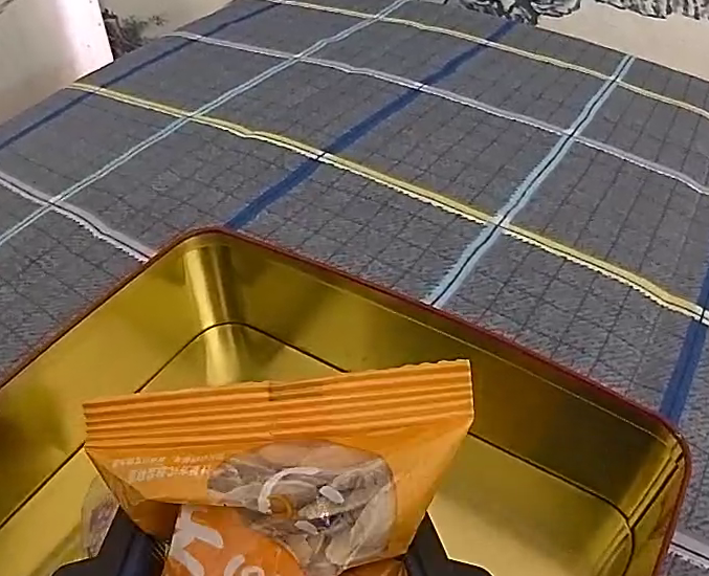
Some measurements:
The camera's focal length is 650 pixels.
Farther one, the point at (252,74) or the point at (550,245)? the point at (252,74)
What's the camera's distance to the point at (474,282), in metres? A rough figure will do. about 0.27 m
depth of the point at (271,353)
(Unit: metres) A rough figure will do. about 0.24 m
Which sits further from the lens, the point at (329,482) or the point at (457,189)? the point at (457,189)
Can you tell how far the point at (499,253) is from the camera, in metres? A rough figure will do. about 0.28 m
